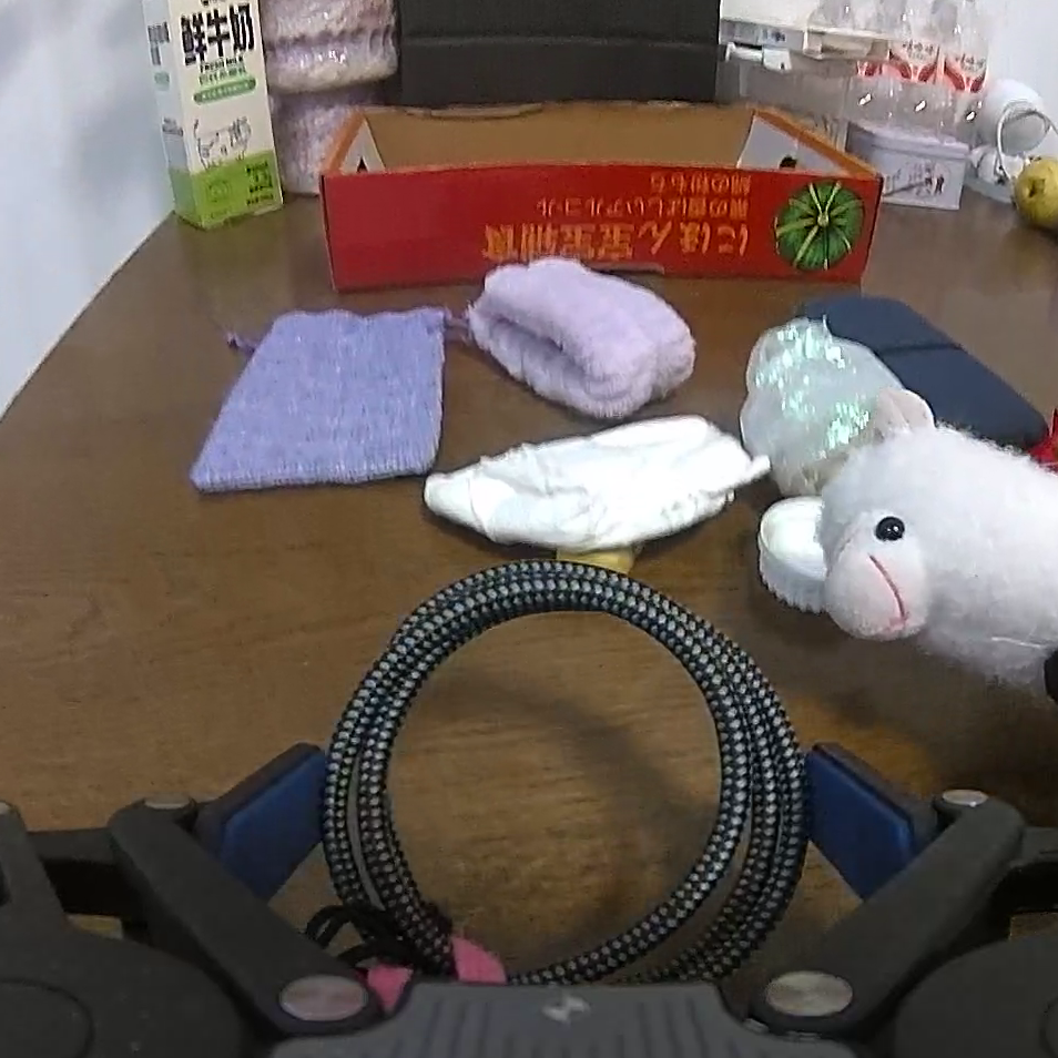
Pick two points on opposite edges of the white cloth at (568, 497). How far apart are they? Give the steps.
Actual size: about 10.9 cm
Endpoints: (450, 522), (765, 457)
Size in the image = sqrt((765 - 450)^2 + (522 - 457)^2) = 322 px
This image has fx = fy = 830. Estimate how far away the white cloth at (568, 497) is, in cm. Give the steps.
Distance from the camera = focal length * actual size / size in the image = 830 * 10.9 / 322 = 28.1 cm
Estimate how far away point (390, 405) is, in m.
0.33
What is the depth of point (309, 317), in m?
0.39
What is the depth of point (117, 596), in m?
0.25
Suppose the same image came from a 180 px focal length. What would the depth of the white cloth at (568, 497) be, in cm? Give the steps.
Distance from the camera = focal length * actual size / size in the image = 180 * 10.9 / 322 = 6.1 cm
